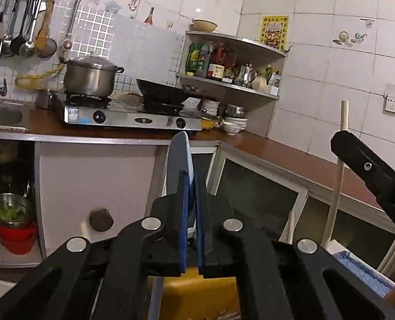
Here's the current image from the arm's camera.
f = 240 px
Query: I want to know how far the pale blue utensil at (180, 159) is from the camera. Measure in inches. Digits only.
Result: 4.9
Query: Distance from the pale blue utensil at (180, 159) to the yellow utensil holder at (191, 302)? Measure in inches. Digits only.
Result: 3.7
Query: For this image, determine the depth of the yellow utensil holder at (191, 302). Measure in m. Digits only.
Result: 0.136
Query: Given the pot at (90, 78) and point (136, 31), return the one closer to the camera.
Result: pot at (90, 78)
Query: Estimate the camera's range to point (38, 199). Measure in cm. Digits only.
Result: 78.8
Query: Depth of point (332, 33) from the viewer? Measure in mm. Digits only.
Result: 1250
